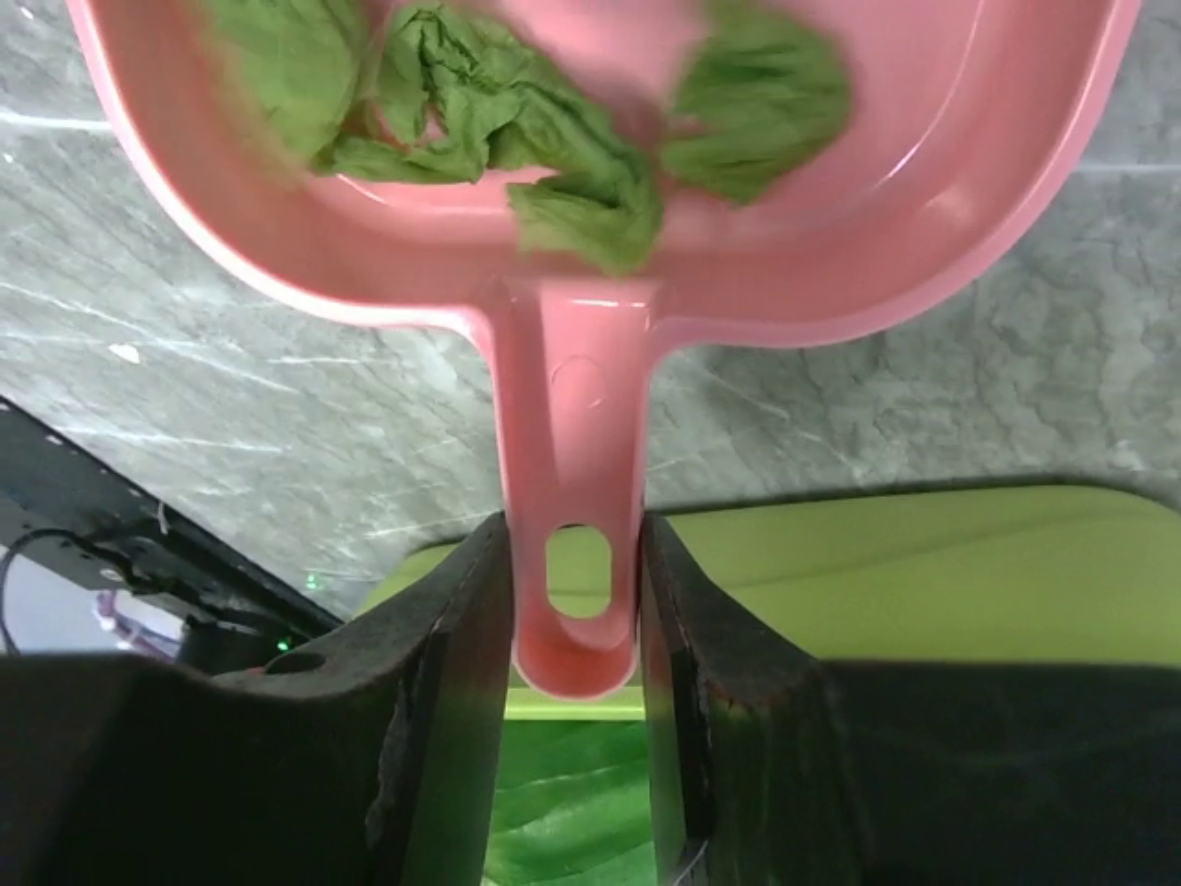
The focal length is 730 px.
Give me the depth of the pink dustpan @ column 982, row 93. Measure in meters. 0.113m
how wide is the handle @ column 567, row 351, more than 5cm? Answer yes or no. no
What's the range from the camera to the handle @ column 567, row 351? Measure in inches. 4.8in
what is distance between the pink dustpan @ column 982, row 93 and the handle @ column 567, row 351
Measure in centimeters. 7.7cm
